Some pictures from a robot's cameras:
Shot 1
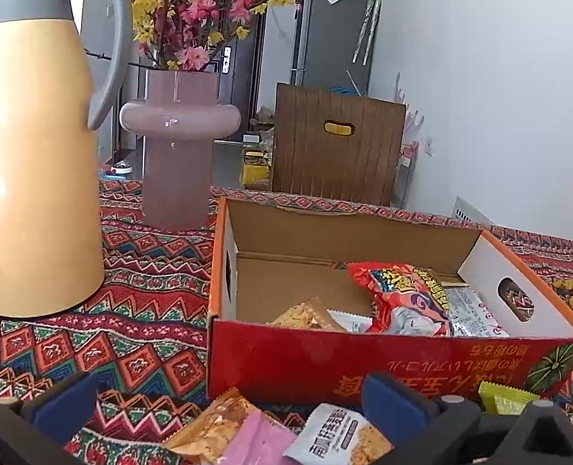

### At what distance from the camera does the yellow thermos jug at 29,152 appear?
Somewhere near 25.9 centimeters.

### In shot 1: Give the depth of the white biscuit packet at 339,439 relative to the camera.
Roughly 20.1 centimeters from the viewpoint.

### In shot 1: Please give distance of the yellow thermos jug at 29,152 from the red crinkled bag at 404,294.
approx 33.7 centimeters

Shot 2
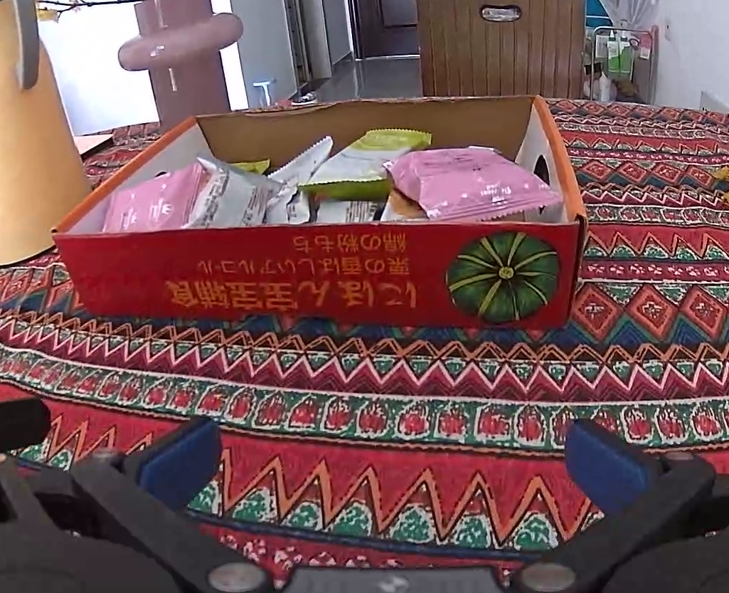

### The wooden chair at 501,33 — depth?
Around 105.0 centimeters.

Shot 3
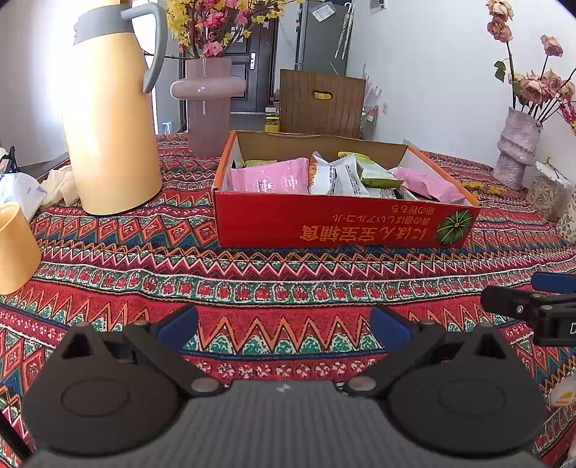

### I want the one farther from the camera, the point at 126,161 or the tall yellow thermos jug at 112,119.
It would be the point at 126,161.

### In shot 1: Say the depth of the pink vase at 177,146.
The pink vase at 177,146 sits about 47.7 centimeters away.

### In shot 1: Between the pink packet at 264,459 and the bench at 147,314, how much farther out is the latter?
My estimate is 15.0 centimeters.

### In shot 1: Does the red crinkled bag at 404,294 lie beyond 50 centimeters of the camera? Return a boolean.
False

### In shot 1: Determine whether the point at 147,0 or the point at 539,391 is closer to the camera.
Going with the point at 539,391.

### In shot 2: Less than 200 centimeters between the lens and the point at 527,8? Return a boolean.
True

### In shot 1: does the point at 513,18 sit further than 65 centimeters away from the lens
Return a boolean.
True

